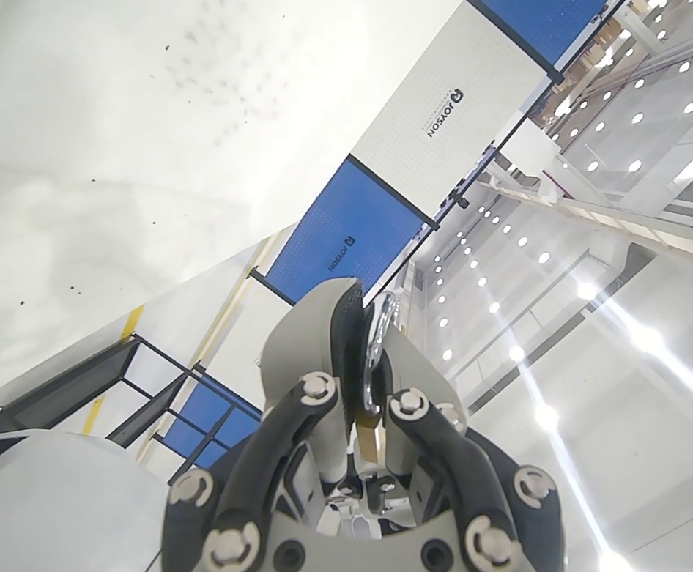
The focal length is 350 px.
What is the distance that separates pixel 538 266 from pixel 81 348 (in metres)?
9.552

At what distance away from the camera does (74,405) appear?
2046 millimetres

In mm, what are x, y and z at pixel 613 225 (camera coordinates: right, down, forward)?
(6373, -1465, 7895)

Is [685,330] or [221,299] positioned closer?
[221,299]

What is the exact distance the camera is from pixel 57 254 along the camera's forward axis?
20.3cm

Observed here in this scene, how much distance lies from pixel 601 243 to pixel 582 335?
233.0 cm

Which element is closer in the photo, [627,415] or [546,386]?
[627,415]

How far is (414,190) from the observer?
10.392ft

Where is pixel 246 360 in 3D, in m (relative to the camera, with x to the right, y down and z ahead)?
(-1.264, 0.947, 4.464)

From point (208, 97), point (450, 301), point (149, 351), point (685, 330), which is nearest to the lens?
point (208, 97)

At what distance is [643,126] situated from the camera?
808.3cm

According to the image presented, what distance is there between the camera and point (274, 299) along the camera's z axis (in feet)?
13.060

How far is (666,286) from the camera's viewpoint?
22.106ft

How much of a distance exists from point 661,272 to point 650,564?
5692 mm

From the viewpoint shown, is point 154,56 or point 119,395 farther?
point 119,395

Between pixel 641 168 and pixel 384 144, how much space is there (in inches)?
319.37

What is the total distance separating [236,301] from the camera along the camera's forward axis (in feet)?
13.650

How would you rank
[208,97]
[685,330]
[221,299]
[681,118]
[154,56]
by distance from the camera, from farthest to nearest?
[681,118], [685,330], [221,299], [208,97], [154,56]

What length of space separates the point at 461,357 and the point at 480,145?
7.377 m

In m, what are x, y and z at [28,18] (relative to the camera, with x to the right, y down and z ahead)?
(-0.098, -0.082, 0.109)

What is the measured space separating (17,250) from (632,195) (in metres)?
10.063

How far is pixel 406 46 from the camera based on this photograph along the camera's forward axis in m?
0.483

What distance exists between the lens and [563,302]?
8.029 meters
